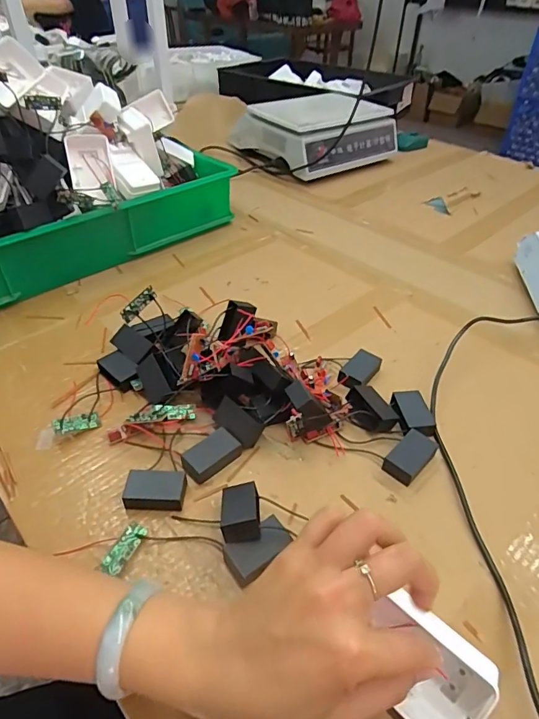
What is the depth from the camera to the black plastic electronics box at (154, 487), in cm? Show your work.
Opposite edges: (123, 488), (185, 491)
Actual size across the view ≈ 5.3 cm
Size in pixels = √((185 - 123)² + (491 - 488)²) = 62 px
Focal length ≈ 460 px
Depth = focal length · actual size / size in pixels = 460 · 5.3 / 62 = 39.3 cm
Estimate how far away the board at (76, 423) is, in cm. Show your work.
Opposite edges: (52, 428), (100, 419)
Actual size across the view ≈ 4.8 cm
Size in pixels = √((100 - 52)² + (428 - 419)²) = 49 px
Depth = focal length · actual size / size in pixels = 460 · 4.8 / 49 = 45.1 cm
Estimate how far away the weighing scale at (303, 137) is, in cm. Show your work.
Opposite edges: (230, 144), (395, 120)
Actual size across the view ≈ 37.3 cm
Size in pixels = √((395 - 230)² + (144 - 120)²) = 167 px
Depth = focal length · actual size / size in pixels = 460 · 37.3 / 167 = 102.7 cm
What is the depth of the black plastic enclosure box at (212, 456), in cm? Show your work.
Opposite edges: (186, 474), (235, 438)
Actual size across the view ≈ 5.5 cm
Size in pixels = √((235 - 186)² + (474 - 438)²) = 61 px
Depth = focal length · actual size / size in pixels = 460 · 5.5 / 61 = 41.5 cm
